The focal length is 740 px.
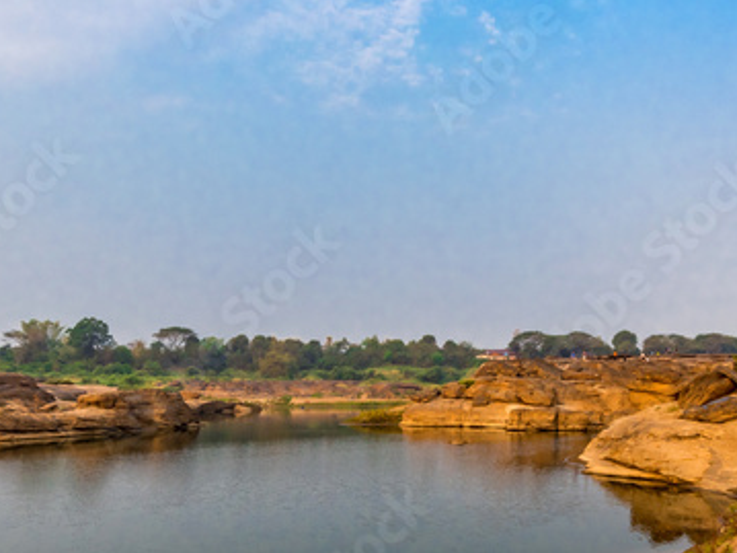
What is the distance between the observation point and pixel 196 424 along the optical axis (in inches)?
2814

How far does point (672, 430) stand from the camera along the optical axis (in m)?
36.7

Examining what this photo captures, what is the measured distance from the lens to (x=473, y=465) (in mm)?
45371

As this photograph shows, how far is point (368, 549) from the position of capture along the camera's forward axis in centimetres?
2318

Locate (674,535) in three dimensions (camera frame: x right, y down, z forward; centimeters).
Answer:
(1082, 930, 2455)

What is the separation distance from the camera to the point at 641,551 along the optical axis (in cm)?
2230

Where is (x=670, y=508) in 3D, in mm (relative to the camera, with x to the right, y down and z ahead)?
(12686, 9938, 29280)

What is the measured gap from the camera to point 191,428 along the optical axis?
6951 cm

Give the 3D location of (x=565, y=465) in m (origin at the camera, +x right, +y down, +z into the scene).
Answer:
(12.21, 11.95, 43.49)

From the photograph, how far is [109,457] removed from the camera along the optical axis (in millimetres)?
49511

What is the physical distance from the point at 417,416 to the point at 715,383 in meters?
33.3

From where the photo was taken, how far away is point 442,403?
69012 millimetres

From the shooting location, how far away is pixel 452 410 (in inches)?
2674
